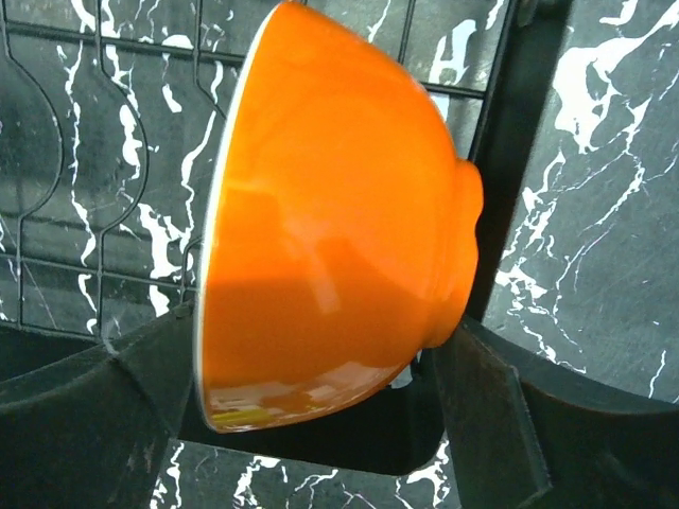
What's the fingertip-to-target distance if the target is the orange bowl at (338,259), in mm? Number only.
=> 55
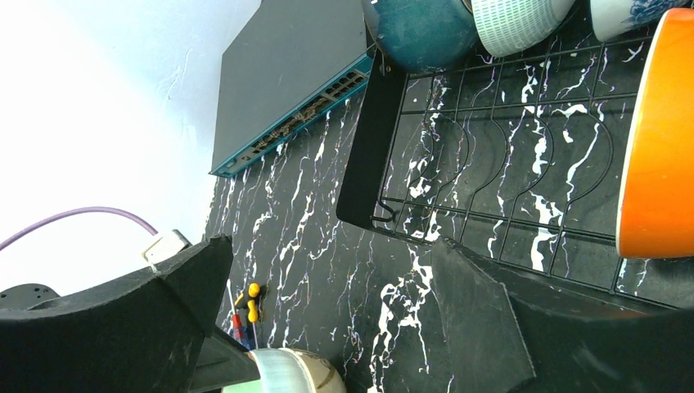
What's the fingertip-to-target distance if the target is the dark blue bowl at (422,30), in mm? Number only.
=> 199
